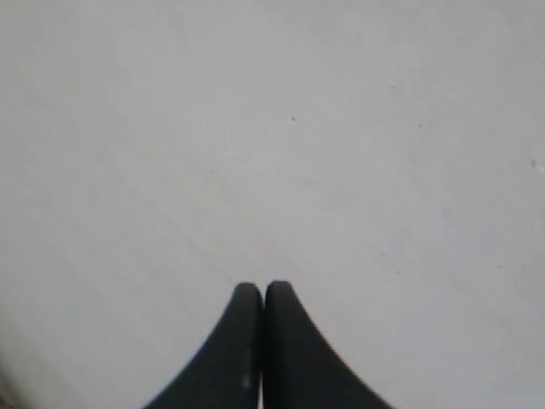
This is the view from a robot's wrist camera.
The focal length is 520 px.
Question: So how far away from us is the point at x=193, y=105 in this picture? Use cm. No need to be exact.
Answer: 29

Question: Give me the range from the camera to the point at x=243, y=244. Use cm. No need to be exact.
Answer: 29

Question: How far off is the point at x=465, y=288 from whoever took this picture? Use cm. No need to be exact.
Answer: 29

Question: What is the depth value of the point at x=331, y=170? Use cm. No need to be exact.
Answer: 29

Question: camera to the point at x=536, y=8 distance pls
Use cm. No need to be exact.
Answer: 29

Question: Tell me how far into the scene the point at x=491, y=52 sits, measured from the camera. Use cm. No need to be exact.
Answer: 29

